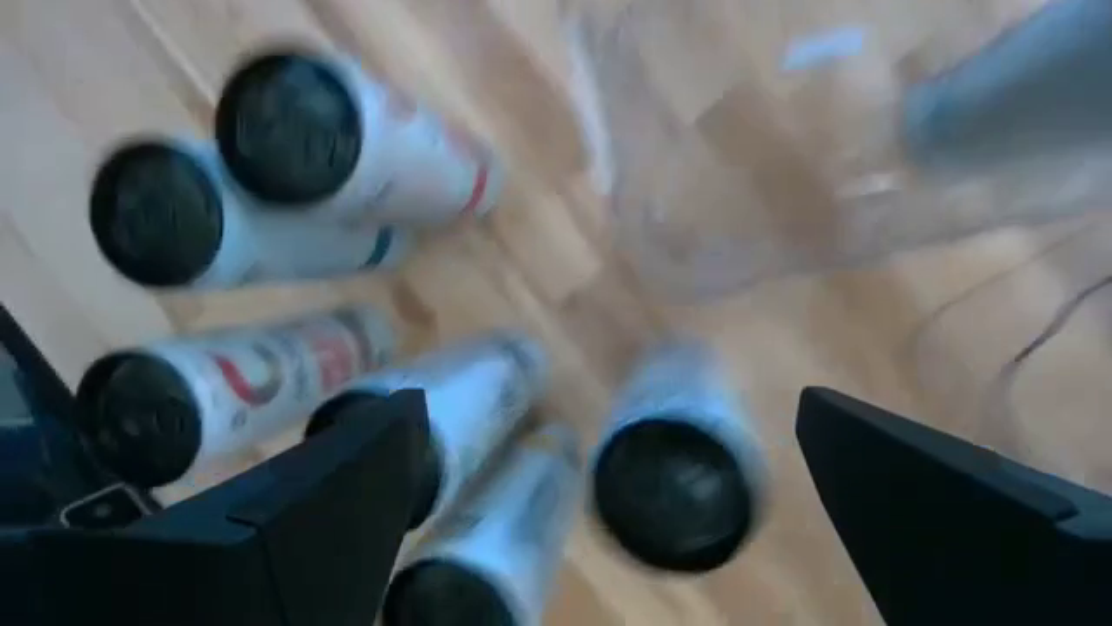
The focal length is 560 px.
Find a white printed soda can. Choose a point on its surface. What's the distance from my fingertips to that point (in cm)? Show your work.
Where the fingertips would meet: pixel (620, 408), depth ≈ 10.9 cm
White printed soda can: pixel (186, 399), depth ≈ 20.6 cm
Forward = object depth − fingertip depth = 20.6 − 10.9 = 9.7 cm
Right of the fingertips ≈ -15.1 cm
Down from the fingertips ≈ 1.4 cm
Total distance = √(forward² + right² + down²) = √(9.7² + (-15.1)² + 1.4²) = 18.0 cm
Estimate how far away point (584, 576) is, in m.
0.352
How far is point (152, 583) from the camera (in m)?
0.044
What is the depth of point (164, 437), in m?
0.209
